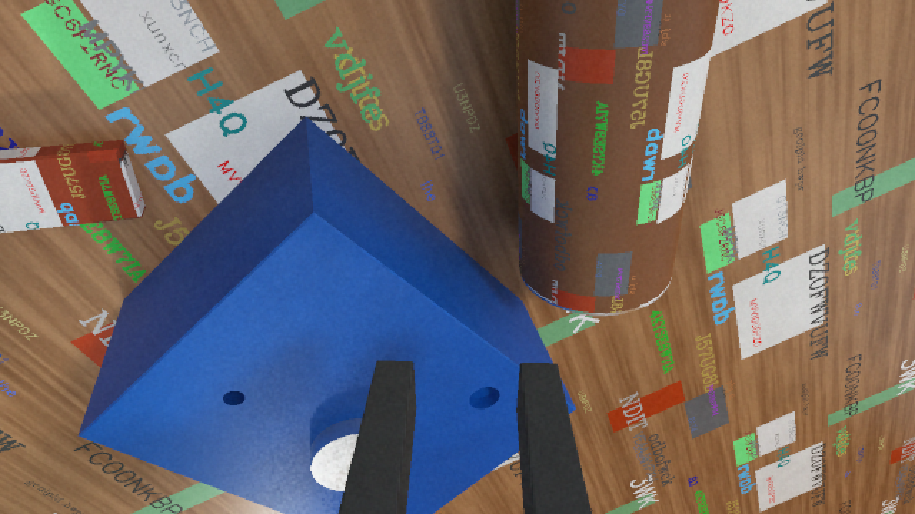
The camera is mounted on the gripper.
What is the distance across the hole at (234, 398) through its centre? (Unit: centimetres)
0.6
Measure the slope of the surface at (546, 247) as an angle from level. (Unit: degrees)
60
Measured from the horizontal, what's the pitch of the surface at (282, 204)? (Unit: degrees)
90
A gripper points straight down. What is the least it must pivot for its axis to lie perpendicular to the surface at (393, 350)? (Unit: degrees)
0
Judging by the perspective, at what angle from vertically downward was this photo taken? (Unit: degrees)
37
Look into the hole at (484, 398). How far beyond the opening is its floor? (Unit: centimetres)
0.5
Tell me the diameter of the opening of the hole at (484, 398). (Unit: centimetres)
1.0
